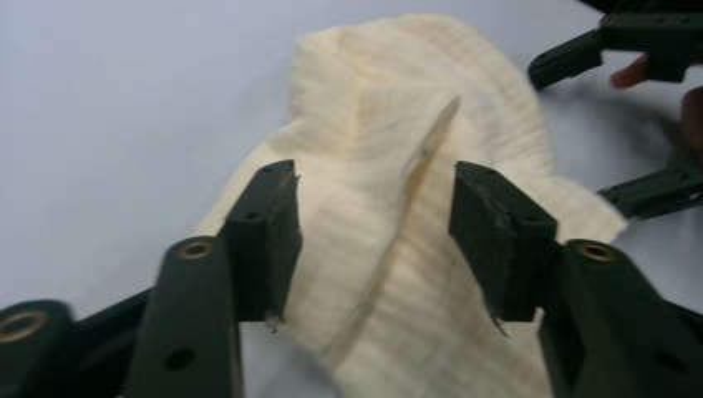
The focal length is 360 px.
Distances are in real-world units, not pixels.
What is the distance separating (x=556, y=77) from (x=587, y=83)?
0.151 ft

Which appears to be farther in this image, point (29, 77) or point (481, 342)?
point (29, 77)

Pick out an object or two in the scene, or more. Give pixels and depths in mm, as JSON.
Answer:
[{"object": "cloth", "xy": [398, 191], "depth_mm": 136}]

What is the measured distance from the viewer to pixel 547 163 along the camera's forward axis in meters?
0.170

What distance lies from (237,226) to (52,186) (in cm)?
12.9

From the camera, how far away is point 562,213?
0.140 metres

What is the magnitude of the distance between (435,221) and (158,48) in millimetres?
180

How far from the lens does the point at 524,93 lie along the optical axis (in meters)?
0.184

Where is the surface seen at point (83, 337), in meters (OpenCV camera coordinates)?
(-0.047, 0.024, 0.062)

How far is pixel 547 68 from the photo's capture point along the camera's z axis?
0.216 meters

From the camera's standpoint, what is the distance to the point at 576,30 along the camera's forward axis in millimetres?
279

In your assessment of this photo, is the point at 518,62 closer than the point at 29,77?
No

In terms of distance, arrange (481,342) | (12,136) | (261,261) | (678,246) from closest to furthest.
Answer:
(261,261) → (481,342) → (12,136) → (678,246)

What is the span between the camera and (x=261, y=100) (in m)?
0.194

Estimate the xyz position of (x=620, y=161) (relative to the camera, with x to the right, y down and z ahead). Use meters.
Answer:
(0.163, -0.023, 0.216)

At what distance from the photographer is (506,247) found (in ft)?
0.254

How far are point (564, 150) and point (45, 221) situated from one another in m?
0.262

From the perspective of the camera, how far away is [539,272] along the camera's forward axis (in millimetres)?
77
